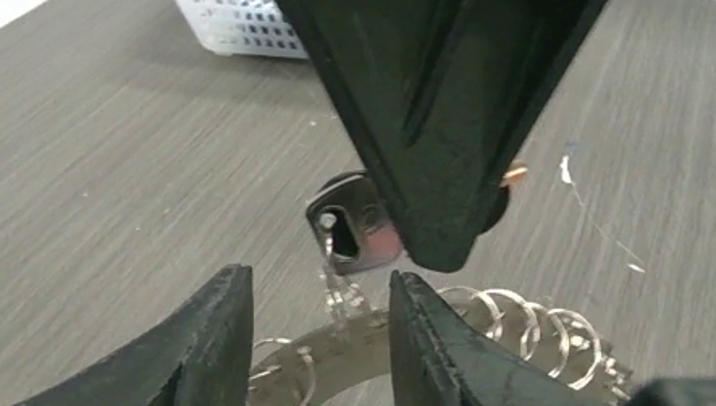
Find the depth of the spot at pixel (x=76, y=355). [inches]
14.1 in
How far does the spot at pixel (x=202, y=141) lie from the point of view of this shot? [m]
0.499 m
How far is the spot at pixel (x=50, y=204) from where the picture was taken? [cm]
45.3 cm
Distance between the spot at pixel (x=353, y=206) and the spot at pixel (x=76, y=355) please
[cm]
25.6 cm
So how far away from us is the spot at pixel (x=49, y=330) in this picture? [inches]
14.6 in
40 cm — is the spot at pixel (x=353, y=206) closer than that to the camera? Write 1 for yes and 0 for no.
1
